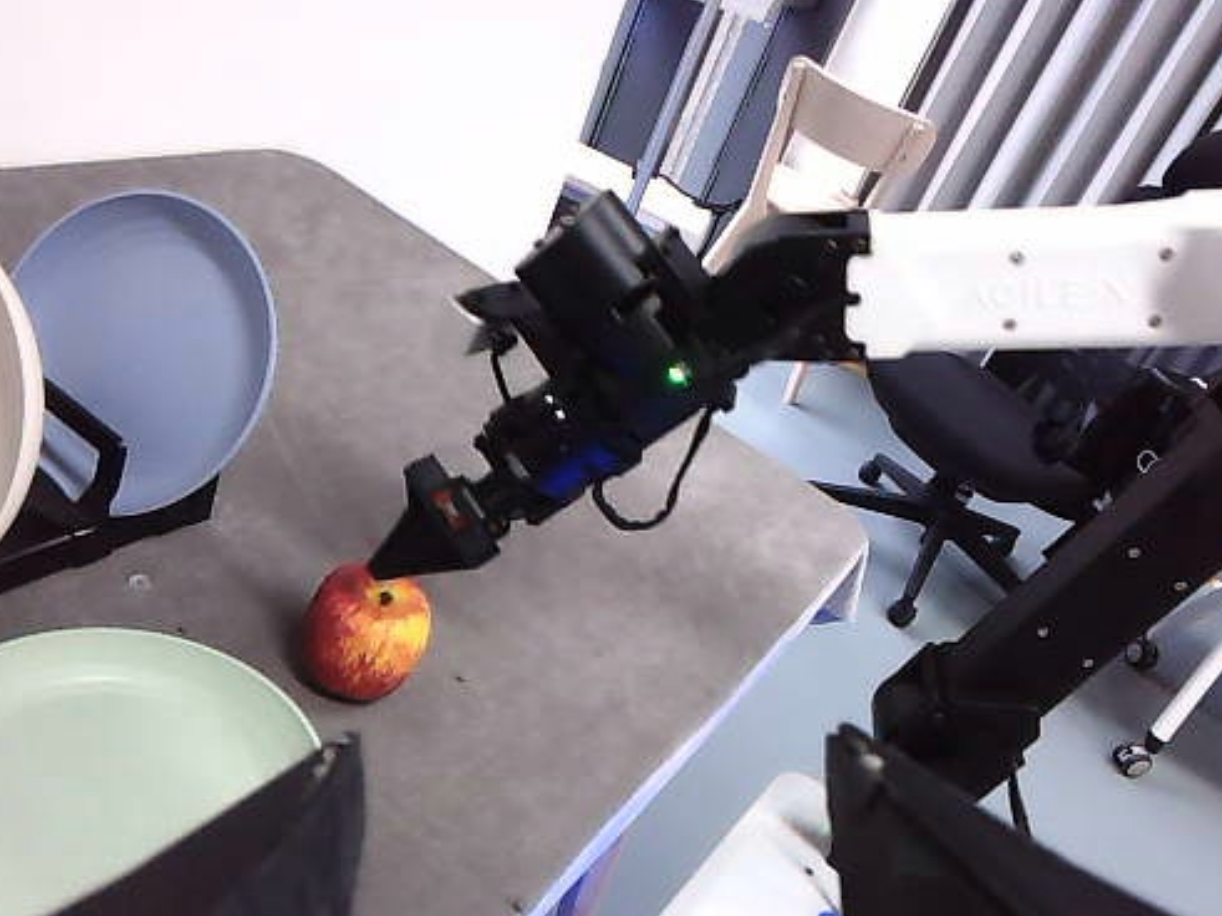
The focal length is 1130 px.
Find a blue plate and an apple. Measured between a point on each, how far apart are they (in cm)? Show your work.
Blue plate: pixel (145, 289), depth ≈ 69.7 cm
Apple: pixel (367, 626), depth ≈ 63.4 cm
Difference across the image ≈ 25.0 cm
Depth difference = 69.7 - 63.4 = 6.3 cm
Straight-line distance = √(difference across the image² + depth difference²) = √(25.0² + 6.3²) = 25.8 cm
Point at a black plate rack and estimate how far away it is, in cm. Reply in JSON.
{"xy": [58, 531], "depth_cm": 65.5}
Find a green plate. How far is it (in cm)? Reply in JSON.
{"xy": [63, 755], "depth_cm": 55.5}
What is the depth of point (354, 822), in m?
0.127
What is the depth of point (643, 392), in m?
0.529
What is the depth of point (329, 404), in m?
0.903
